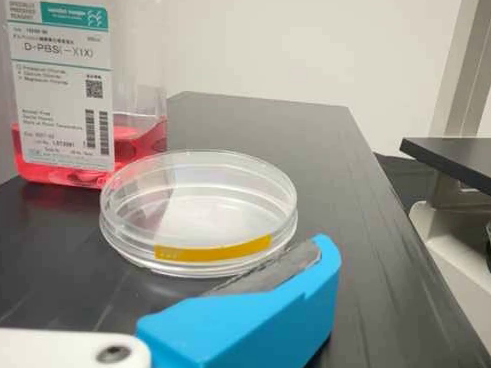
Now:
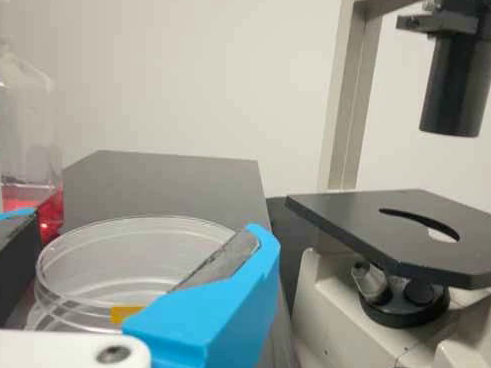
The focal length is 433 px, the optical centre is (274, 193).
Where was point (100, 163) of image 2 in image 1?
[189, 103]
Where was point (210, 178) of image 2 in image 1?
[303, 122]
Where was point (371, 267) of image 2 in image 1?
out of view
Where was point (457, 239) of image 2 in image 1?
out of view
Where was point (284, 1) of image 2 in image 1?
out of view
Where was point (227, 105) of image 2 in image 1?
[309, 51]
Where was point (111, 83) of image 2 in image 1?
[191, 27]
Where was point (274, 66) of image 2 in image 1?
[363, 7]
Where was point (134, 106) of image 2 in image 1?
[213, 52]
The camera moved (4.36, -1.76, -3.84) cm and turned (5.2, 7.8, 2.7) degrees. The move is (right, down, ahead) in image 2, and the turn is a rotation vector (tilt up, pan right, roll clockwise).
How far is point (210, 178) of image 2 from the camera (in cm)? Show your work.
In image 1: (303, 122)
Lens distortion: small
Corrected for the turn = (303, 122) rotated by (-5.2, -7.8, -2.7) degrees = (242, 162)
Disparity in x = 242 - 210 = 32 px
Pixels from centre = 242 - 274 = -32 px
Depth = (focal length * move right - pixels from centre * move ahead) / disparity = (433 * 4.36 - (-32) * (-3.84)) / 32 = (1887.88 - 122.88) / 32 = 1765 / 32 = 55.2 cm
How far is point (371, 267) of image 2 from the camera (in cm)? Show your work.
In image 1: out of view, so can't triangulate
Depth by eye ~ 35.3 cm
